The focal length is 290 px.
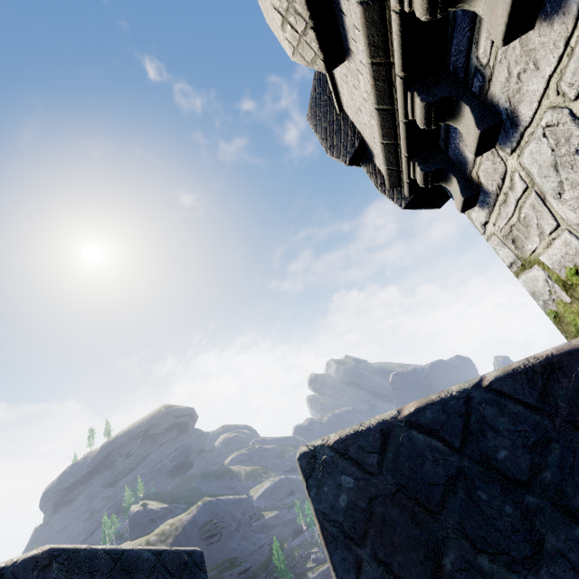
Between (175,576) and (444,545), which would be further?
(175,576)

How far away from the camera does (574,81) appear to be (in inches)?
65.4

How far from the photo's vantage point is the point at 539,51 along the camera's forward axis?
1758mm

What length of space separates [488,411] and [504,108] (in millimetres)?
2413

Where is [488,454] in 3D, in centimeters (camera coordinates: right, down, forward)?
(69, 57, 101)

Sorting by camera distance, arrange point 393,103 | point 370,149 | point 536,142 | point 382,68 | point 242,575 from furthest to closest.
point 242,575 → point 370,149 → point 393,103 → point 382,68 → point 536,142

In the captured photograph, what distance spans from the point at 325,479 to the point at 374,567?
311 millimetres

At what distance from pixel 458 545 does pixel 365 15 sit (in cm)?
352

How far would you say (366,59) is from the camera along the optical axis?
9.24ft

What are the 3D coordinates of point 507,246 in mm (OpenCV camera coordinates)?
(2459, -486, 3271)

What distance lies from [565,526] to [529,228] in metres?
2.65

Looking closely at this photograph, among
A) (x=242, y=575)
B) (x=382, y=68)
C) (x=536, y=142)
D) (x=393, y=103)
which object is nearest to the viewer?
(x=536, y=142)

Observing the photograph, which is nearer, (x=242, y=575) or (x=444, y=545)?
(x=444, y=545)

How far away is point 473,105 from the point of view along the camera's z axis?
2.46m

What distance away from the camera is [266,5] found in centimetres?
368

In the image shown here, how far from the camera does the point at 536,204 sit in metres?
2.47

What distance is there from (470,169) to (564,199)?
1188mm

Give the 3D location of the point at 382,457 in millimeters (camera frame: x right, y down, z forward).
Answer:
(361, 654, 1128)

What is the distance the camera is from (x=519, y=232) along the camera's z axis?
2.90 m

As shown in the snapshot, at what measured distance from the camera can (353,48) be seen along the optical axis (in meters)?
3.18

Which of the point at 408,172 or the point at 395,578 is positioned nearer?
the point at 395,578

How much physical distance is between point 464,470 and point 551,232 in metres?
2.45

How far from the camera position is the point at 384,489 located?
3.59ft
